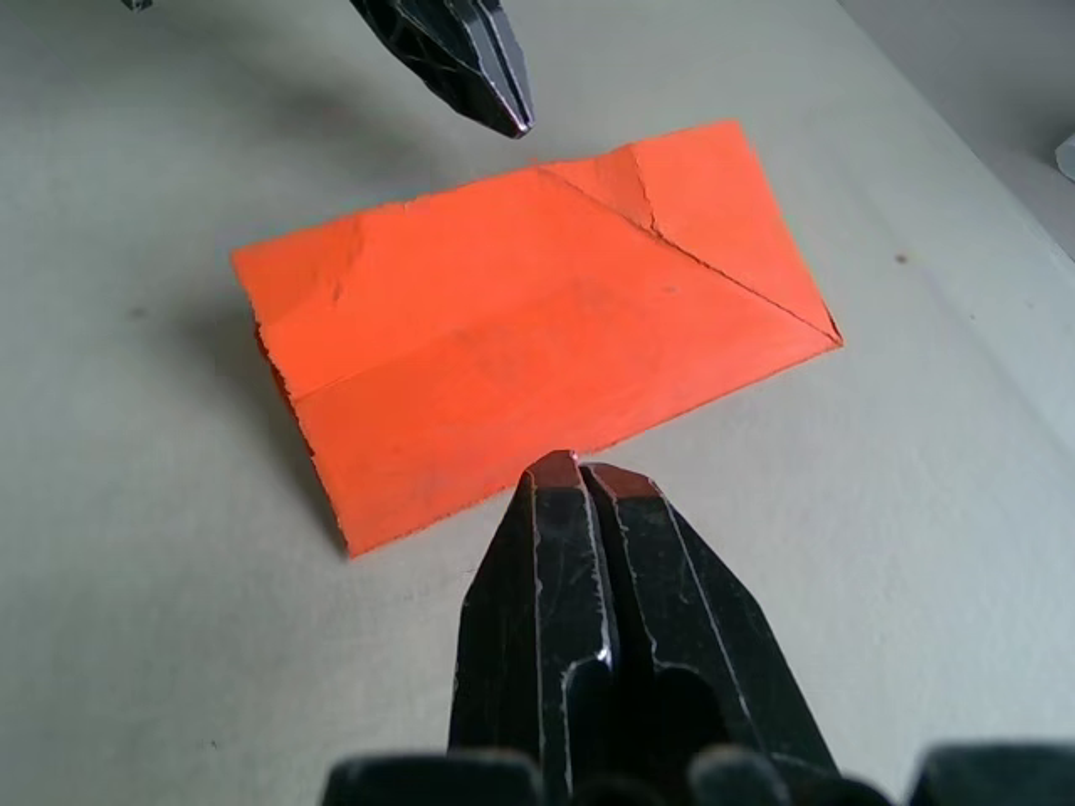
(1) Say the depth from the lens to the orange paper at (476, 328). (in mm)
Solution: 157
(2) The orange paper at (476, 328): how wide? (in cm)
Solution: 7
